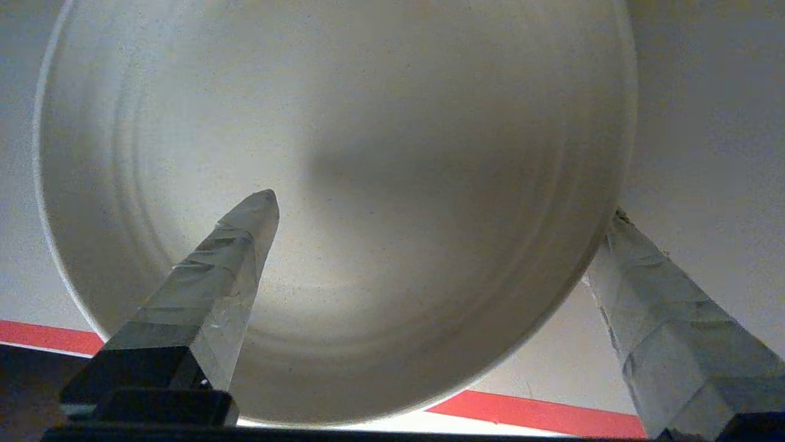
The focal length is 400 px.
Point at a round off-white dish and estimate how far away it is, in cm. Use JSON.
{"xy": [344, 202], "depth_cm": 14.8}
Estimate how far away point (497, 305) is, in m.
0.127
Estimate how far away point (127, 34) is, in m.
0.156
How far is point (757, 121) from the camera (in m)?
0.125
